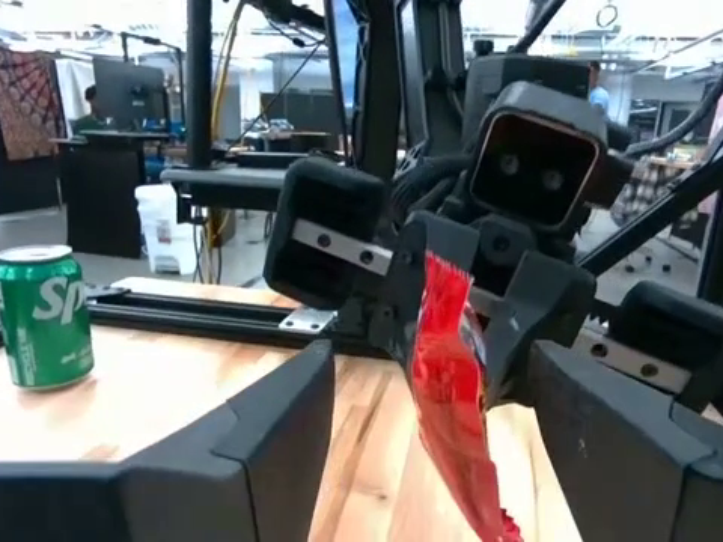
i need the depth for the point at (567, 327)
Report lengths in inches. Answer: 6.7 in.
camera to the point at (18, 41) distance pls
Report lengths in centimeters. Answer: 448.8 cm.
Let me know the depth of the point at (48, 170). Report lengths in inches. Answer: 195.7 in.
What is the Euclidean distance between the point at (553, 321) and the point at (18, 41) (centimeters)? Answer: 570.0 cm.
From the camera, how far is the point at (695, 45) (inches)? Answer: 149.9 in.
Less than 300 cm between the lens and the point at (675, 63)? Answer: No.
